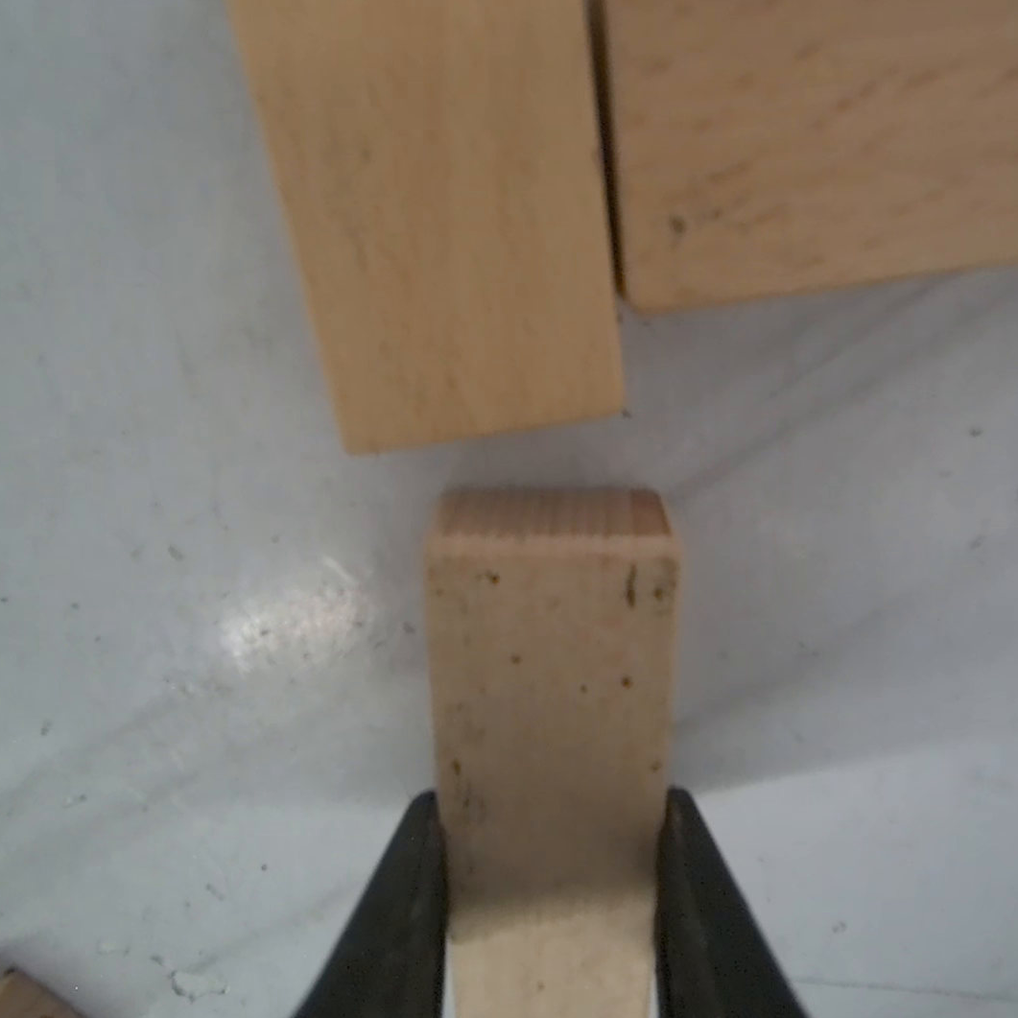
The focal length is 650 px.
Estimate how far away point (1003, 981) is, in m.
0.115
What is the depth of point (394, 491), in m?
0.082
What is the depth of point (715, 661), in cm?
9.2
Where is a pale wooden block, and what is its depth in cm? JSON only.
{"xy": [548, 569], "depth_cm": 7.1}
